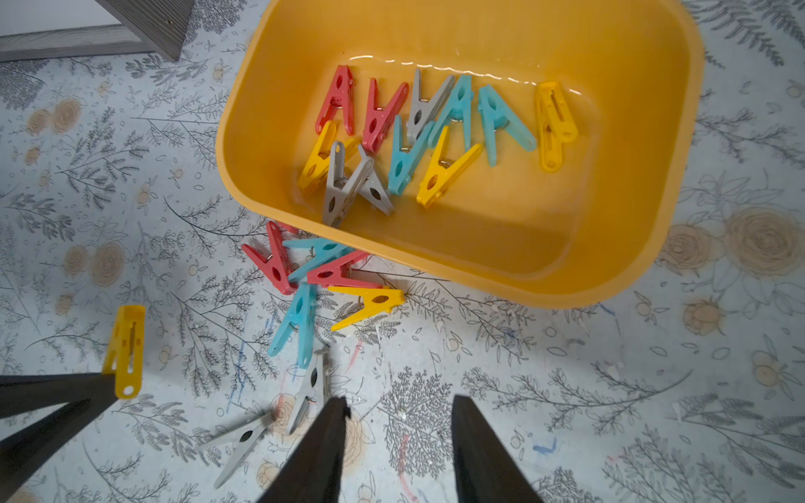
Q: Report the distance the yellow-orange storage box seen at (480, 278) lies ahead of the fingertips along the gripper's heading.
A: 52 mm
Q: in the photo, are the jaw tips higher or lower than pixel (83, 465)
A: higher
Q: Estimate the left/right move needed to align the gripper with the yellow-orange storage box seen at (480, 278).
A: 38 mm right
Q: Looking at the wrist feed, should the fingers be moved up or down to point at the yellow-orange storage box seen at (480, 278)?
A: up
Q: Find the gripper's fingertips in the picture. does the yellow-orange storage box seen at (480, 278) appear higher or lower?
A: higher
